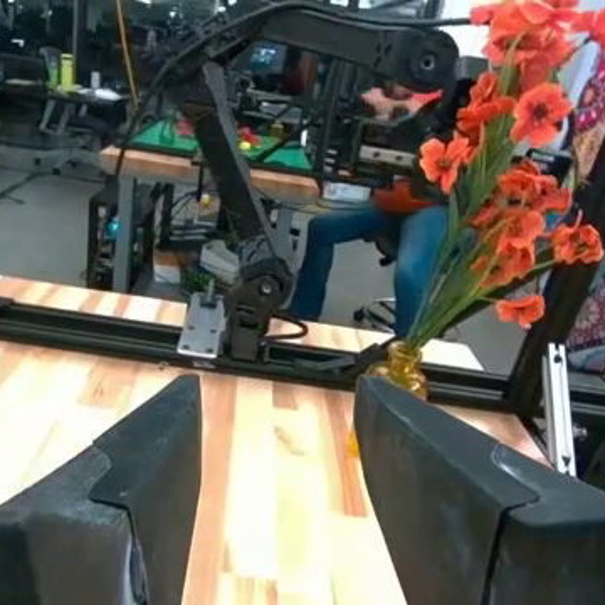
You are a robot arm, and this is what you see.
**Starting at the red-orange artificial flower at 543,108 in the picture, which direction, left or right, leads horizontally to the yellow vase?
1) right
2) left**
2

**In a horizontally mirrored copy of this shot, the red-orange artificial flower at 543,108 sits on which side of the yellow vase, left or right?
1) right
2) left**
2

